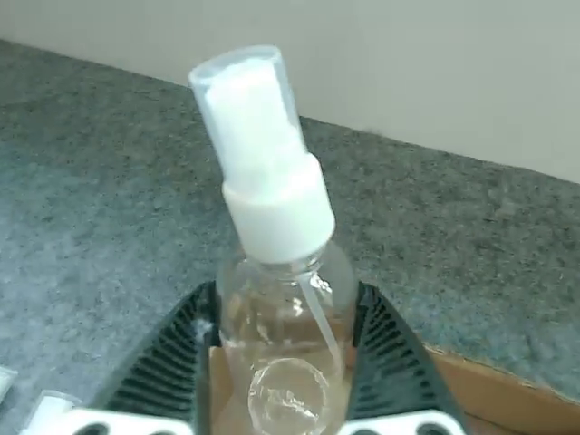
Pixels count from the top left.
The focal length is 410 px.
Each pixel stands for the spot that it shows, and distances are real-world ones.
Query: Find the distance between the spot at (144, 61) and the spot at (153, 161). No need to be exact. Write numbers in words.
Result: Eleven centimetres.
Query: If I'm looking through this camera, how far away is the spot at (153, 161)? No need to be exact. Write numbers in words.
Result: Twenty-nine centimetres.
Query: Estimate the camera's range to the spot at (223, 68). No need to be exact. Write numbers in words.
Result: Seven centimetres.
Query: is the camera less than 83 centimetres away from the spot at (144, 61)
Result: Yes.
Query: please estimate depth for the spot at (140, 93)
No need to be exact. Write numbers in words.
Result: Thirty-four centimetres.
Query: Find the depth of the spot at (493, 151). No need to be exact. Write numbers in words.
Result: Twenty-seven centimetres.
Query: Range to the spot at (178, 24)? No need to be exact. Write numbers in words.
Result: Thirty centimetres.
Query: How far away does the spot at (199, 37) sit from the point where this was shot? No need to be exact. Write numbers in words.
Result: Thirty centimetres.
